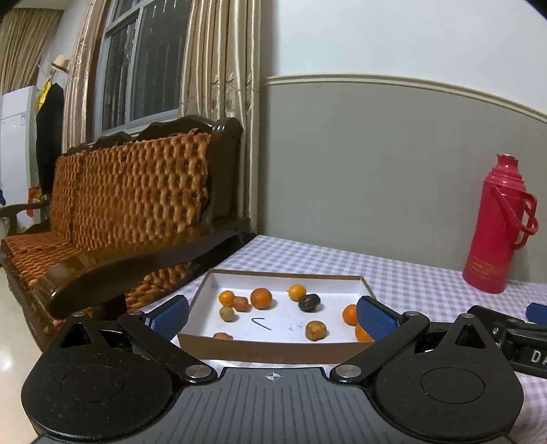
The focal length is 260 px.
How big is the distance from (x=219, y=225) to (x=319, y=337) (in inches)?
18.21

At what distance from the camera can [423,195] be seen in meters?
0.661

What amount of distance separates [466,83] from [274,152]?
2.300 feet

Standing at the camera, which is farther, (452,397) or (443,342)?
(443,342)

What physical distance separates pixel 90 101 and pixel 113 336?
2.081 meters

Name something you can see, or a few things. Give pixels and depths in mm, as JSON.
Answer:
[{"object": "orange mandarin", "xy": [261, 298], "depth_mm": 464}, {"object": "shallow brown cardboard box", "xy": [274, 350], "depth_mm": 335}, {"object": "small dark stem", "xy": [266, 327], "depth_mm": 426}]

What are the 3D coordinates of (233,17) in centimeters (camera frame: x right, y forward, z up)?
(-14.4, 67.0, 79.0)

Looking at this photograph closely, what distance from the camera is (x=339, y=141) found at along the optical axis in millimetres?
736

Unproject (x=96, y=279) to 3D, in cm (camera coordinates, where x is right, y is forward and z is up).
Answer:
(-30.3, 35.8, -7.7)

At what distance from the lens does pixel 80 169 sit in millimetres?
1136

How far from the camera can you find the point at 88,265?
0.359 meters

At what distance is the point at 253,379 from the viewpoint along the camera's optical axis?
58mm

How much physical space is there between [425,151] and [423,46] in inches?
14.33

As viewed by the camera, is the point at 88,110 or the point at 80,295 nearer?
the point at 80,295

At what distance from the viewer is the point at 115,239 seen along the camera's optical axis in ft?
3.026

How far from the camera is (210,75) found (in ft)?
2.507

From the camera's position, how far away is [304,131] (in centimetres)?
77.5

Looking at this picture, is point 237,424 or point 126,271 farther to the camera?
point 126,271
